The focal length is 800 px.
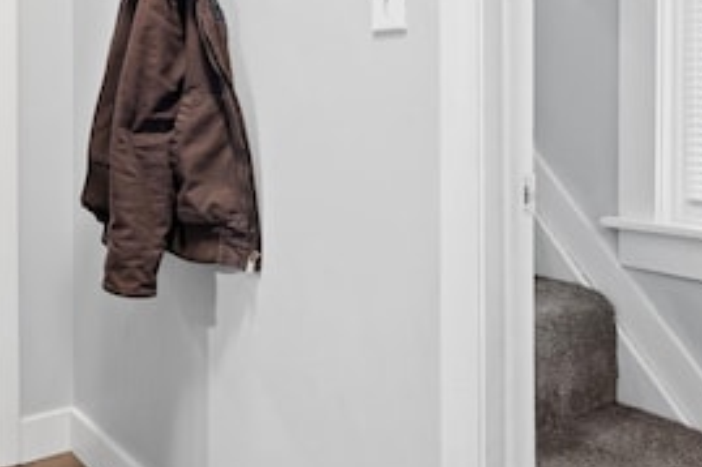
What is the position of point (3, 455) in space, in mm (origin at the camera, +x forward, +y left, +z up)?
(2295, 1002, -632)

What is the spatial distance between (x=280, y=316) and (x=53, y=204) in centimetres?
107

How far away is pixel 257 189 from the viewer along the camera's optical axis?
1.60 meters

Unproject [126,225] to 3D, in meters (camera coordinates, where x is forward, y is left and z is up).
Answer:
(1.58, 0.45, 0.02)

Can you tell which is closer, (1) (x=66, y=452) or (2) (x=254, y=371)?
(2) (x=254, y=371)

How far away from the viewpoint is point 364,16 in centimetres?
134

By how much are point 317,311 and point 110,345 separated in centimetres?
93

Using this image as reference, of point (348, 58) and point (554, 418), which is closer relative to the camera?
point (348, 58)

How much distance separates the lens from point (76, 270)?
235 centimetres

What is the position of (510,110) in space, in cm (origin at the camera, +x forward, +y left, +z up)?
(119, -23, 18)

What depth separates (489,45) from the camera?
3.78 feet

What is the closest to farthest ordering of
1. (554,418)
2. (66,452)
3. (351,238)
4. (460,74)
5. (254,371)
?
(460,74)
(351,238)
(254,371)
(554,418)
(66,452)

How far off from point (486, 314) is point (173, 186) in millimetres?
695

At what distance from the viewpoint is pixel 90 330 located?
2.30 meters

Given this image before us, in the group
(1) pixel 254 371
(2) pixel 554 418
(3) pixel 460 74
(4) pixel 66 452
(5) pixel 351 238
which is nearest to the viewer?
(3) pixel 460 74

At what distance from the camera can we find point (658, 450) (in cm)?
192

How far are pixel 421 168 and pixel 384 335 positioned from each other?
0.29 m

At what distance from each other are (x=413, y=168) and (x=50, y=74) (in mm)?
1429

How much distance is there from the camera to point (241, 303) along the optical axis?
1.69m

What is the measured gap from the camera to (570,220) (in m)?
2.24

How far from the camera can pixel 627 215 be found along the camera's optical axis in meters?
2.16

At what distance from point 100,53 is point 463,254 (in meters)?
1.35

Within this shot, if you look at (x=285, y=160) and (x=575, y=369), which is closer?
(x=285, y=160)
